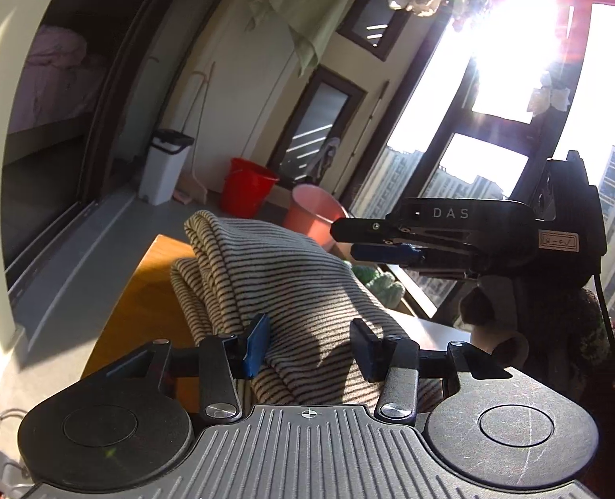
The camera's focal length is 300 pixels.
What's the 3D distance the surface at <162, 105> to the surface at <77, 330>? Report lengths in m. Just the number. 1.58
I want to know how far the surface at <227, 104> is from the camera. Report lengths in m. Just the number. 1.76
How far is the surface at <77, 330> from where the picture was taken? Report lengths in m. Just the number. 0.64
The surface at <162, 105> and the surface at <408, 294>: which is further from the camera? surface at <162, 105>
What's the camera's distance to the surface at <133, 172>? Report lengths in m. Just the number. 1.56
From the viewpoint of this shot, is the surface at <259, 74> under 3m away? Yes.
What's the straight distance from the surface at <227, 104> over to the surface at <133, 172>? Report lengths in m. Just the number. 0.76
